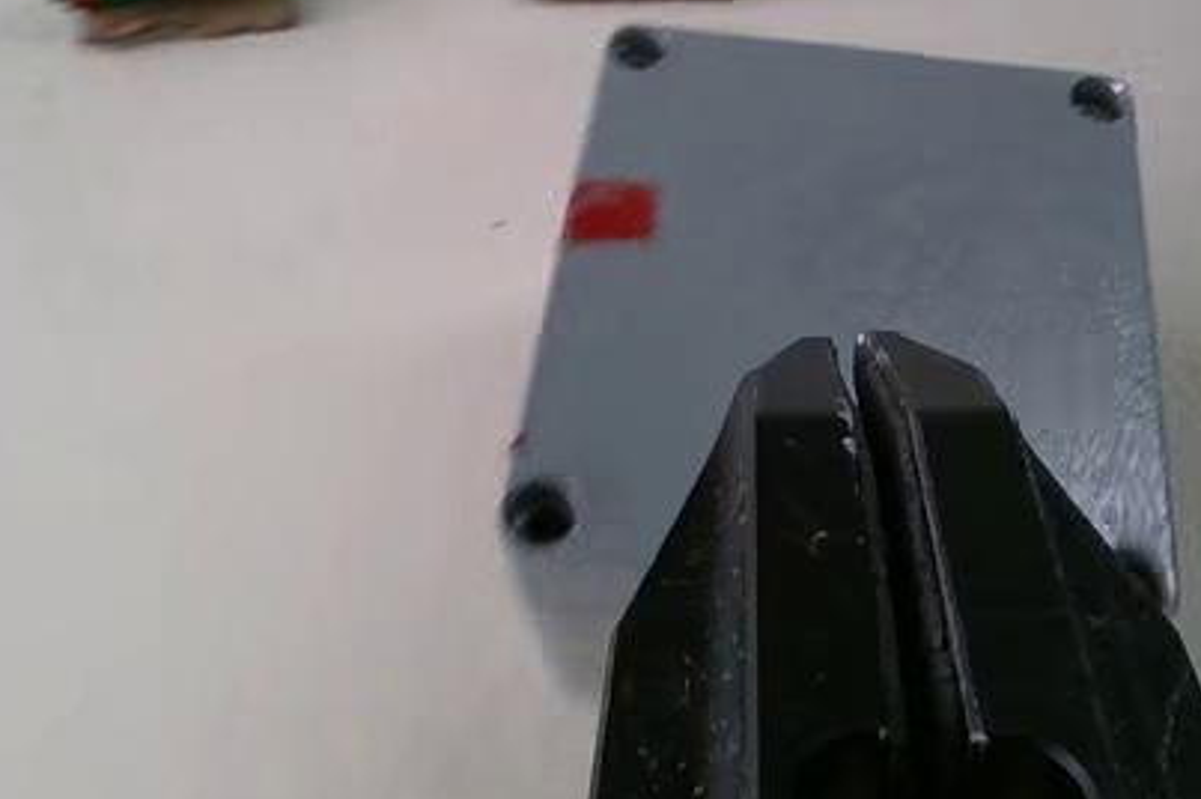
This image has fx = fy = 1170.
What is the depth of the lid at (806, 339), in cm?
13.5
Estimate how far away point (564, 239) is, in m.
0.142
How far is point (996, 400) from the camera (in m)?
0.079
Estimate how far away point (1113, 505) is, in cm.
11.7
